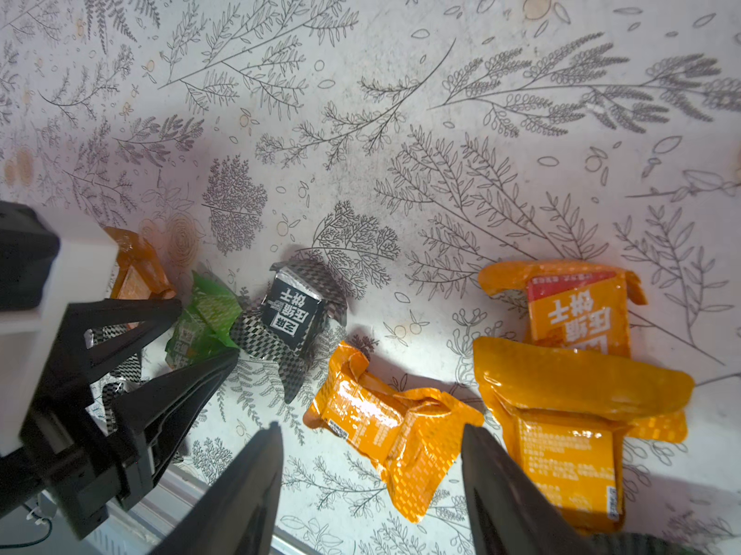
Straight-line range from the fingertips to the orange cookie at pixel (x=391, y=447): 3.0 inches.
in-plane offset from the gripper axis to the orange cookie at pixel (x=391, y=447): Right 0.4 inches and down 2.4 inches.
